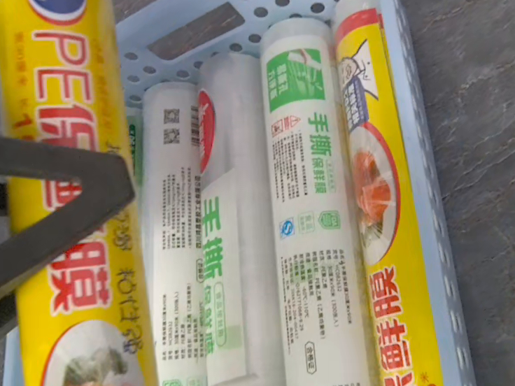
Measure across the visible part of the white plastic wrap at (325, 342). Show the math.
True size ≈ 4.2 cm
Edge pixels: (283, 348), (371, 337)
Size in pixels = √((371 − 283)² + (348 − 337)²) = 89 px
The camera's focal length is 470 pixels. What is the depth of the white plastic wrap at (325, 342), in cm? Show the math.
Distance from the camera = focal length × true size / size in pixels = 470 × 4.2 / 89 = 22.2 cm
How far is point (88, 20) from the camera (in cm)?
16.6
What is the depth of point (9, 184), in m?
0.144
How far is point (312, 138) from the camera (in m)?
0.249
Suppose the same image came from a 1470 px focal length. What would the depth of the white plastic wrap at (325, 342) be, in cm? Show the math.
Distance from the camera = focal length × true size / size in pixels = 1470 × 4.2 / 89 = 69.4 cm
